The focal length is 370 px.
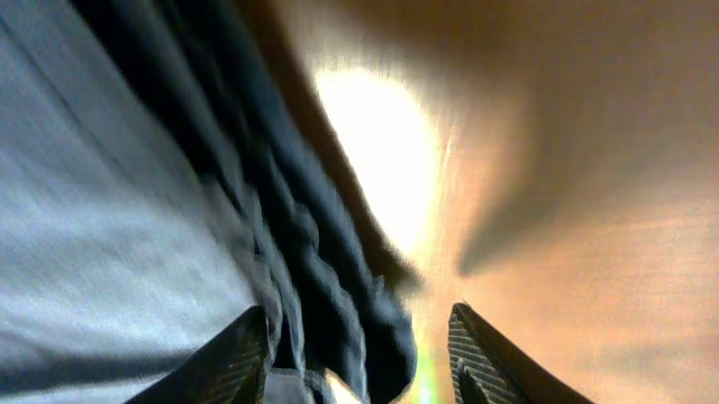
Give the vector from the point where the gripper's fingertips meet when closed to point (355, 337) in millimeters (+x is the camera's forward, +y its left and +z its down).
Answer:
(31, 0, 12)

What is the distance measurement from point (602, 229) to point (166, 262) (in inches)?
4.62

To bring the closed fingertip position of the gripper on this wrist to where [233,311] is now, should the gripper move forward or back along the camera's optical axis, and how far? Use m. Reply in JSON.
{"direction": "forward", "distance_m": 0.030}

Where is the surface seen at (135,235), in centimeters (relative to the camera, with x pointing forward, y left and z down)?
(10.0, 6.1, 1.0)

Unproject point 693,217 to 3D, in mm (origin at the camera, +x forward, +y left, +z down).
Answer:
(81, -76, 4)

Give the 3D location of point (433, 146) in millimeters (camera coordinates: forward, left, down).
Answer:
(71, -15, -11)

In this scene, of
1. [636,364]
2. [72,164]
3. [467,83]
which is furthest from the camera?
[636,364]

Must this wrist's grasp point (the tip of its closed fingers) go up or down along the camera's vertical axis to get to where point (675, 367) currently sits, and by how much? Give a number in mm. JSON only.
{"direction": "down", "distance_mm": 30}

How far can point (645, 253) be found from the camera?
9.1 cm

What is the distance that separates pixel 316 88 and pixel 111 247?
8.2 centimetres

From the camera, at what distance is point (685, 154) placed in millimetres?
69

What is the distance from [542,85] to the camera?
6.1cm

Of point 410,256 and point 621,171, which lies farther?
point 410,256

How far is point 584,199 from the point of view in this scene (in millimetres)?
79

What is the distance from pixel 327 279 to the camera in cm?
10.6

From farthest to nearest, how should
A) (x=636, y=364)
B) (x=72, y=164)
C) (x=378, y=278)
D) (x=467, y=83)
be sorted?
(x=636, y=364) > (x=378, y=278) > (x=72, y=164) > (x=467, y=83)

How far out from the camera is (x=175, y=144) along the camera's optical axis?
0.258 ft

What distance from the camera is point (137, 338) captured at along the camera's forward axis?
0.450 feet

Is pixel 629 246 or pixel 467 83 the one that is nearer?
pixel 467 83

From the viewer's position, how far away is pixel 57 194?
0.089 metres

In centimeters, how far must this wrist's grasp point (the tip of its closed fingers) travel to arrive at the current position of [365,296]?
1.7

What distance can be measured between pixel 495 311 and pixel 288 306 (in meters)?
0.067

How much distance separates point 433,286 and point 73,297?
4.64 inches

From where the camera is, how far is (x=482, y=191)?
79 millimetres

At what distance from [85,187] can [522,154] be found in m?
0.100

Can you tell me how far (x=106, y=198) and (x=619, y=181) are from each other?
0.119 metres

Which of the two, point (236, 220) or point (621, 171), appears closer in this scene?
point (621, 171)
